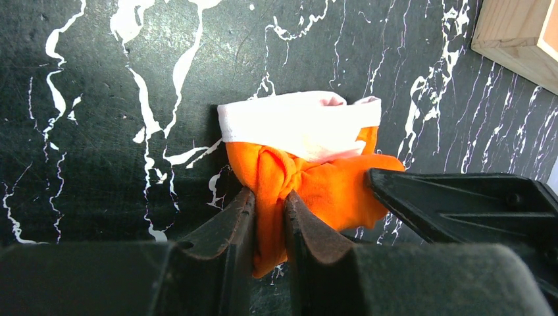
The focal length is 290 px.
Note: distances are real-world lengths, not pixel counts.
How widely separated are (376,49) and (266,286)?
0.601 ft

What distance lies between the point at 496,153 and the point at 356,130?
315 millimetres

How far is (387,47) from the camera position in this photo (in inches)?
8.01

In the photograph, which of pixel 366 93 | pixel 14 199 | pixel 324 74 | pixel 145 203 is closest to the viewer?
pixel 14 199

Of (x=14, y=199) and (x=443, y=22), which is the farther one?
(x=443, y=22)

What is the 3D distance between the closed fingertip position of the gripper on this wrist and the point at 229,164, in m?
0.03

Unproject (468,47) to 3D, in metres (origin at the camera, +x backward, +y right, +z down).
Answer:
(-0.265, 0.184, -0.106)

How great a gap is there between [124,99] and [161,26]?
3.5cm

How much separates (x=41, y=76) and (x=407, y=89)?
0.766 feet

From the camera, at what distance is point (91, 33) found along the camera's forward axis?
4.30 inches

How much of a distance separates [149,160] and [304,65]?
101mm

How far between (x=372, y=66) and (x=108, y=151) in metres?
0.17

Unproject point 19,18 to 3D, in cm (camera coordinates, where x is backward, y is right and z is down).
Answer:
(-9.8, -8.8, -4.9)

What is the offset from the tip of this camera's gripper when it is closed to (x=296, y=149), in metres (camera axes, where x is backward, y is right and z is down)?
(-0.004, 0.014, -0.024)

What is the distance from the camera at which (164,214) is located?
0.14m

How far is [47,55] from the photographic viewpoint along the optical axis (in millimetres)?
104

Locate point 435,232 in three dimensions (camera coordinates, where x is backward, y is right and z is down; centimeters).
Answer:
(-12.5, 7.2, 3.2)

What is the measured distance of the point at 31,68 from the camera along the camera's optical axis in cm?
10.3

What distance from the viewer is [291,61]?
163mm

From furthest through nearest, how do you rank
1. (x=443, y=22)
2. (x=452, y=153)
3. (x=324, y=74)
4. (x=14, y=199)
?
(x=452, y=153), (x=443, y=22), (x=324, y=74), (x=14, y=199)

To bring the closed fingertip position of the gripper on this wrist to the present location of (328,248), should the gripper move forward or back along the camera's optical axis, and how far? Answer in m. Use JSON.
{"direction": "back", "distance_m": 0.076}

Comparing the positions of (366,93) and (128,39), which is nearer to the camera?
(128,39)

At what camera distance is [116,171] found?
127 mm

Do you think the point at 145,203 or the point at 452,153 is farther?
the point at 452,153

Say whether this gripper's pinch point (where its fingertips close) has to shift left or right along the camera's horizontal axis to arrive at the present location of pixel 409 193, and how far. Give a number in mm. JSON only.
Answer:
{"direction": "right", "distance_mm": 70}

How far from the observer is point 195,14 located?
128 mm

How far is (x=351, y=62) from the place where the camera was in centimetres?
18.8
